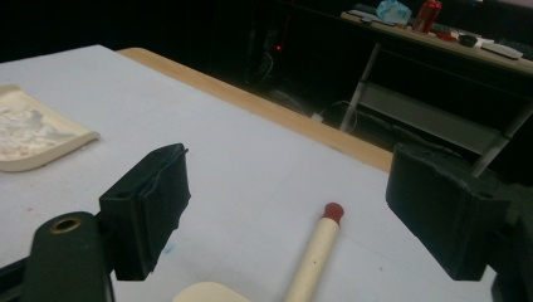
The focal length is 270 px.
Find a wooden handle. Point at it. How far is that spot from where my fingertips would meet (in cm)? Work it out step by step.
Where the fingertips would meet: at (287, 166), depth ≈ 11.2 cm
Wooden handle: at (302, 287), depth ≈ 22.3 cm
Forward = object depth - fingertip depth = 22.3 - 11.2 = 11.1 cm
Right of the fingertips ≈ 2.1 cm
Down from the fingertips ≈ 10.5 cm
Distance = sqrt(forward^2 + right^2 + down^2) = sqrt(11.1^2 + 2.1^2 + 10.5^2) = 15.4 cm
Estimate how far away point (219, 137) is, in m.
0.40
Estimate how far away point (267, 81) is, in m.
1.94
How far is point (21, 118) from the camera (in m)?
0.33
